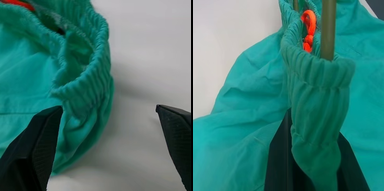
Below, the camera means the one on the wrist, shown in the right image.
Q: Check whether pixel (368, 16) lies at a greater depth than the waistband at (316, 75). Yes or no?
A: Yes.
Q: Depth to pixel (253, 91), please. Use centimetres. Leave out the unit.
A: 14.4
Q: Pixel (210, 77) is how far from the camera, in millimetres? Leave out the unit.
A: 225
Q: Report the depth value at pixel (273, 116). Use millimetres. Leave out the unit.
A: 130
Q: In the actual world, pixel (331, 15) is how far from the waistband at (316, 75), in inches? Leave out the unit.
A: 0.9
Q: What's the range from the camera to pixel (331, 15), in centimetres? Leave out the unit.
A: 5.3
